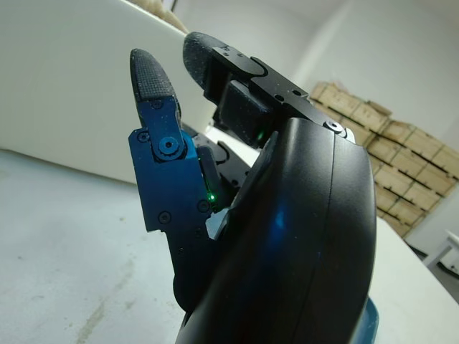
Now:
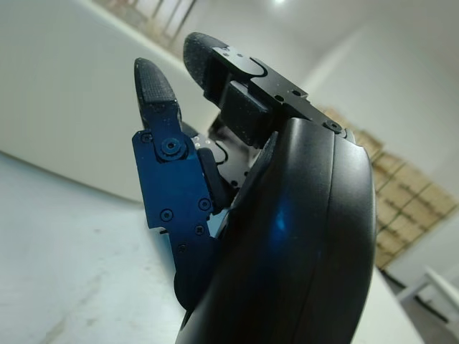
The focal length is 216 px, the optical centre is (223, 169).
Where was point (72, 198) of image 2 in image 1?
[91, 191]
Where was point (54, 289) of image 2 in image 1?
[88, 276]
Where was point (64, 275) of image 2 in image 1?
[96, 263]
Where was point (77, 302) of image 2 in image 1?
[113, 287]
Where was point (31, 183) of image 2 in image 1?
[49, 179]
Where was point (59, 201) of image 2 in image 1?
[80, 194]
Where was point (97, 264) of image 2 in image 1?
[126, 250]
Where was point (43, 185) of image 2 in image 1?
[61, 180]
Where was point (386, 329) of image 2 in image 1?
[417, 292]
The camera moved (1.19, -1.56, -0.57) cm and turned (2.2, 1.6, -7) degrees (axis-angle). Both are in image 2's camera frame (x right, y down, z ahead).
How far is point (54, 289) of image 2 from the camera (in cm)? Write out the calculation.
Same point in image 1: (88, 276)
Lens distortion: small
Corrected for the turn = (88, 276) rotated by (-2.2, -1.6, 7) degrees = (64, 270)
Parallax in y = 270 - 289 = -19 px
Pixels from centre = 270 - 169 = 101 px
Depth = (focal length * move down - pixels from centre * move ahead) / parallax = (216 * (-1.56) - 101 * (-0.57)) / (-19) = (-336.96 - (-57.57)) / (-19) = -279.39 / (-19) = 14.7 cm
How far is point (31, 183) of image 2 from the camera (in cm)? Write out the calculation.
Same point in image 1: (49, 179)
Lens distortion: small
Corrected for the turn = (49, 179) rotated by (-2.2, -1.6, 7) degrees = (38, 165)
Parallax in y = 165 - 183 = -18 px
Pixels from centre = 165 - 169 = -4 px
Depth = (focal length * move down - pixels from centre * move ahead) / parallax = (216 * (-1.56) - (-4) * (-0.57)) / (-18) = (-336.96 - 2.28) / (-18) = -339.24 / (-18) = 18.8 cm
